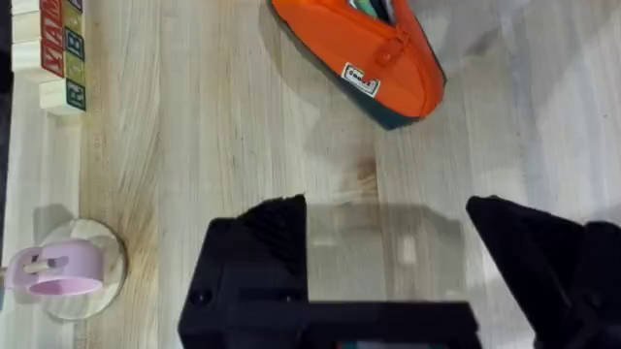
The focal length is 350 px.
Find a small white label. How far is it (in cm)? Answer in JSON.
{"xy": [352, 74], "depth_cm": 32.4}
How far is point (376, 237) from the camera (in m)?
0.345
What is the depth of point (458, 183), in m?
0.344
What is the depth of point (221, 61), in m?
0.386
